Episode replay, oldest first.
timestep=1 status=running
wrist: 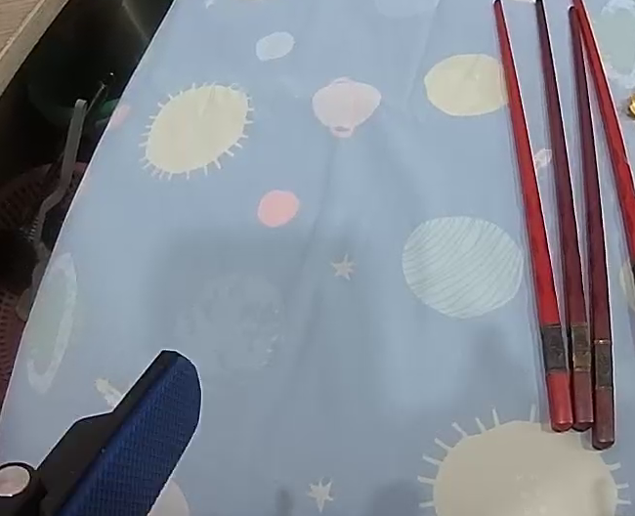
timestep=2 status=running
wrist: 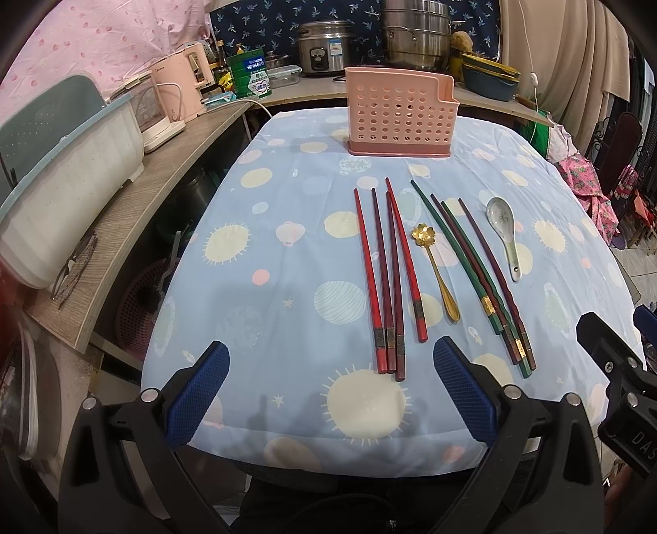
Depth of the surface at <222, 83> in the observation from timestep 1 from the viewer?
327 mm
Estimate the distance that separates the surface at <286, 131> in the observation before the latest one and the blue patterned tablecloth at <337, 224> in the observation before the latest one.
64 mm
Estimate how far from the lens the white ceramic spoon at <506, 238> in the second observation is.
261 mm
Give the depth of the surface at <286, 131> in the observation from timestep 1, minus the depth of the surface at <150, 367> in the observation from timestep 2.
90 mm
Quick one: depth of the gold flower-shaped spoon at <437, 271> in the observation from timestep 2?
244 mm
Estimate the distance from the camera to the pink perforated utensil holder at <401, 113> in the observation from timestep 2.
326 mm
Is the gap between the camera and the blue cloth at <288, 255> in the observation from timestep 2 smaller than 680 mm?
yep
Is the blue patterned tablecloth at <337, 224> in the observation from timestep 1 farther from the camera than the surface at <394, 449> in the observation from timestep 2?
yep
